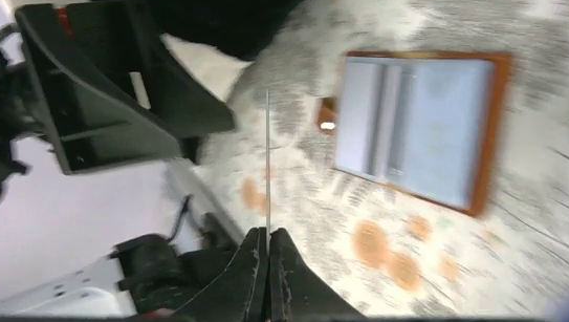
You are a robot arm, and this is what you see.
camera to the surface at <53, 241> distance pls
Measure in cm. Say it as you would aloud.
seventy-seven centimetres
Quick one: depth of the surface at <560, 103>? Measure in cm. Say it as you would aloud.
twenty-five centimetres
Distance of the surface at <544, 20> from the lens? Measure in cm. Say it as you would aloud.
twenty-six centimetres
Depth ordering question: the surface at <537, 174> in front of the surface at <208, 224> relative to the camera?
yep
